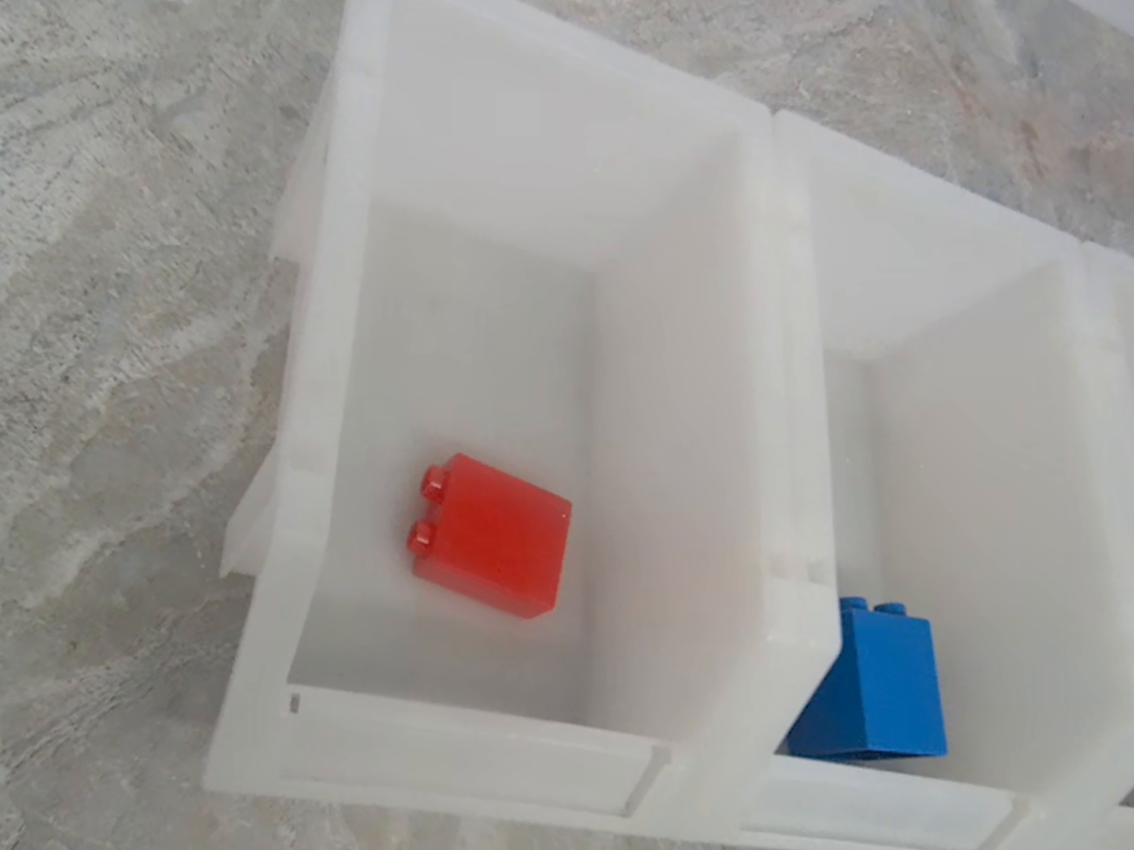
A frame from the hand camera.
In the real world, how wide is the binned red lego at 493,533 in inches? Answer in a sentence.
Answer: My estimate is 1.6 inches.
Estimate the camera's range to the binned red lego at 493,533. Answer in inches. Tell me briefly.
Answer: About 10.1 inches from the camera.
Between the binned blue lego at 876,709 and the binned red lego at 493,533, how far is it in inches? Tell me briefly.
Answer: Roughly 4.8 inches in a straight line.
